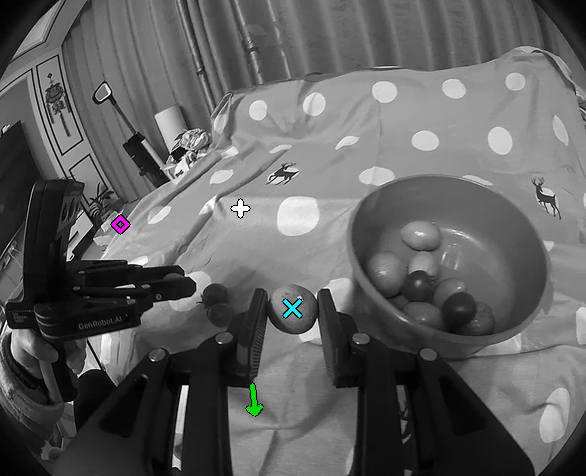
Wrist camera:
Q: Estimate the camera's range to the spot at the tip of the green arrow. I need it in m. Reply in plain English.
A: About 0.125 meters.
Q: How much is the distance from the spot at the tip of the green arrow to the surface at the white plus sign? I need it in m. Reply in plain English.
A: Around 0.318 meters, point to point.
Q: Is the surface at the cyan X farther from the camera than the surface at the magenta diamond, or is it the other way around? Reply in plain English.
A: I think the surface at the magenta diamond.
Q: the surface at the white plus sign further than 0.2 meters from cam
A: yes
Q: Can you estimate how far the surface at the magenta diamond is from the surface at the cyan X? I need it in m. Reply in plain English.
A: Just about 1.166 meters.
